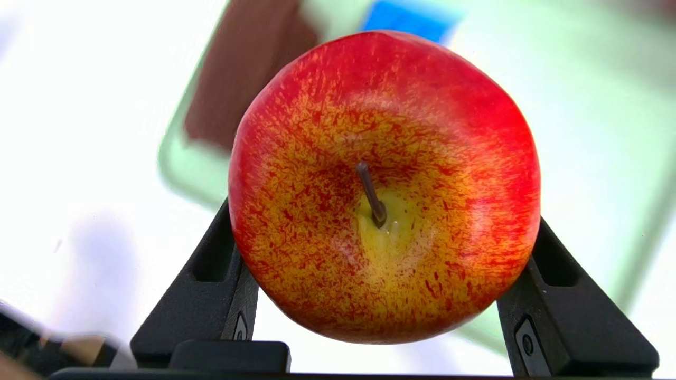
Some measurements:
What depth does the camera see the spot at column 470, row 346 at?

about 25.4 cm

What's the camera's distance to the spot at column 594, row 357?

about 6.2 cm

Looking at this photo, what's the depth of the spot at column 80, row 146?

about 32.2 cm

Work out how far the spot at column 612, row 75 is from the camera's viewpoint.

about 25.6 cm

